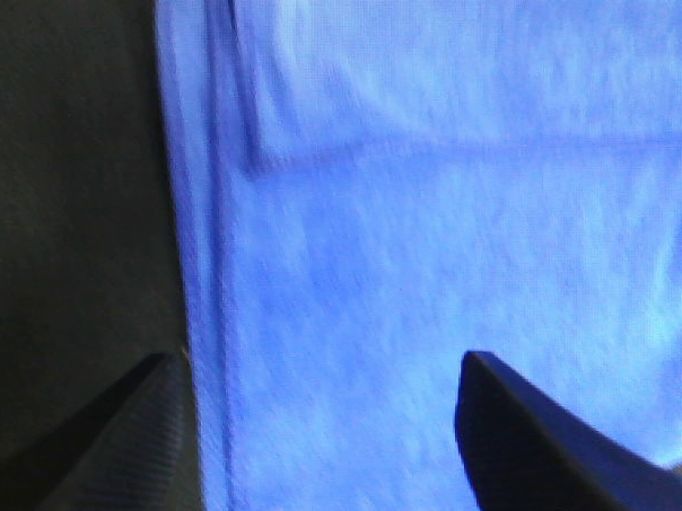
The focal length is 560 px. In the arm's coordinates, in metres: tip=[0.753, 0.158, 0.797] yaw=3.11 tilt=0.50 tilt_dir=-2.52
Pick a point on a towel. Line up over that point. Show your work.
Towel: pixel (411, 282)
Where the gripper would land: (235, 331)
Gap right in the picture ≈ 0.067 m
Gap up in the picture ≈ 0.013 m
Picture right, in the arm's axes = (cos(yaw), sin(yaw)) = (cos(3.11), sin(3.11)) = (-1.000, 0.032)
Picture up, in the arm's axes = (-sin(yaw), cos(yaw)) = (-0.032, -1.000)
Move = gap right × picture right + gap up × picture up = 0.067 × (-1.000, 0.032) + 0.013 × (-0.032, -1.000) = (-0.067, -0.011) m
New position = tip + move = (0.753, 0.158) + (-0.067, -0.011) = (0.686, 0.147) m
Length of the move = √((-0.067)² + (-0.011)²) = 0.068 m
Lined up to begin with (within 0.02 m)? 0.068 ≥ 0.02, so no
